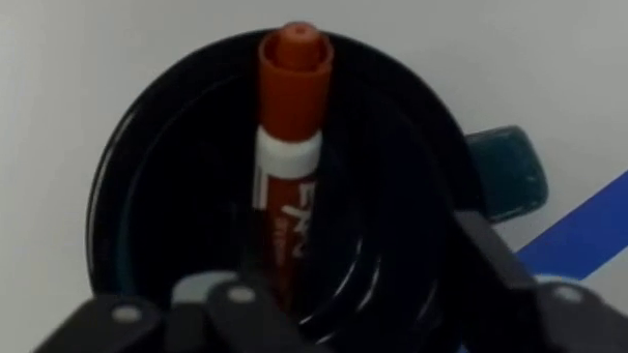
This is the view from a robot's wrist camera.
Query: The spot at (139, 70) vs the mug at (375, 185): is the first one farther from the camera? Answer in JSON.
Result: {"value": true}
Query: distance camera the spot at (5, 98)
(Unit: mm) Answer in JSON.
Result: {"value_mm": 265}
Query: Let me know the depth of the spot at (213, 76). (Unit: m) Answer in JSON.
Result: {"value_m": 0.197}
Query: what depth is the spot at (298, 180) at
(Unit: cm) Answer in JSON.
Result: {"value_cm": 20.4}
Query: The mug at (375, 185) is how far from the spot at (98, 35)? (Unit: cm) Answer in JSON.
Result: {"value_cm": 12.3}
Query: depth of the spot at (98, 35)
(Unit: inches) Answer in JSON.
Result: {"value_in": 10.7}
